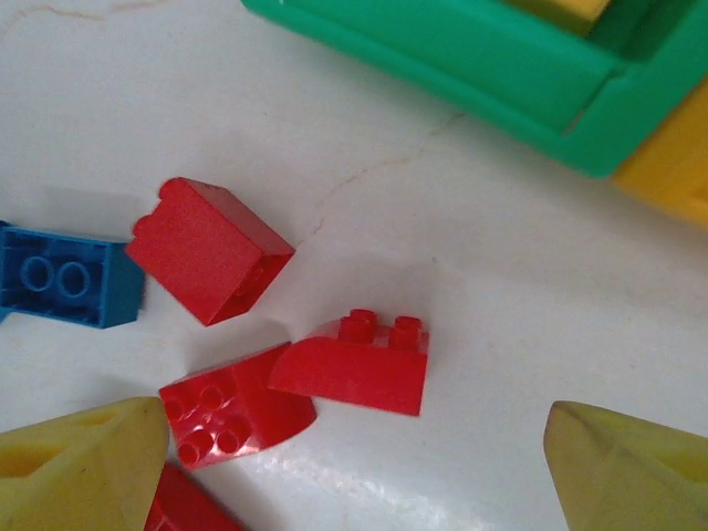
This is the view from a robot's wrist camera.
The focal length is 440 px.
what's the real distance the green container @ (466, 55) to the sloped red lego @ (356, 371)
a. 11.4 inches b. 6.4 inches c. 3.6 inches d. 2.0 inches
c
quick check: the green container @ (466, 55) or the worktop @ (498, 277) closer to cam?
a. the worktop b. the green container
b
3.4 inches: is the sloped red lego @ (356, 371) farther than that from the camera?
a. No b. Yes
b
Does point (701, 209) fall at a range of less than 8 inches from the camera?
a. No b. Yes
b
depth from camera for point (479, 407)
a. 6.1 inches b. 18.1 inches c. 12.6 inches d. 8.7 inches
a
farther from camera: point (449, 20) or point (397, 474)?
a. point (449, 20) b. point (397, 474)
b
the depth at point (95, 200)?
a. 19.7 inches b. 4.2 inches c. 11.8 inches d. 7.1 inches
d
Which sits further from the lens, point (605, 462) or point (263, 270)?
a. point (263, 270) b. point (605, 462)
a
